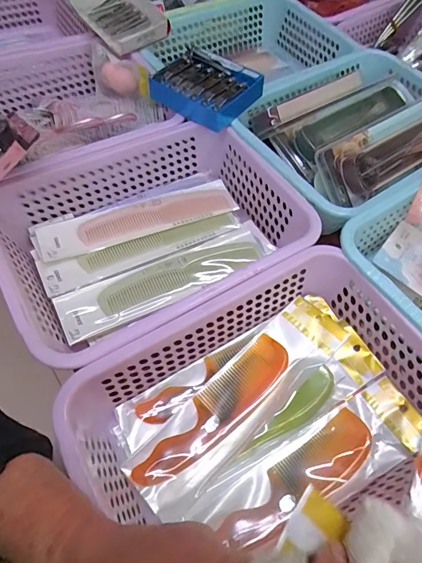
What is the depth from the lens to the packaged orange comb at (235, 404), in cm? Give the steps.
Opposite edges: (135, 486), (321, 312)
Actual span parallel to the image plane ≈ 26.4 cm
Apparent span = √((321 − 135)² + (486 − 312)²) = 255 px
Focal length ≈ 380 px
Depth = focal length × actual span ÷ apparent span = 380 × 26.4 ÷ 255 = 39.3 cm
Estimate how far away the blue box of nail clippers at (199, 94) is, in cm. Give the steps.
Opposite edges: (158, 70), (247, 109)
Actual span parallel to the image plane ≈ 13.7 cm
Apparent span = √((247 − 158)² + (109 − 70)²) = 97 px
Depth = focal length × actual span ÷ apparent span = 380 × 13.7 ÷ 97 = 53.7 cm
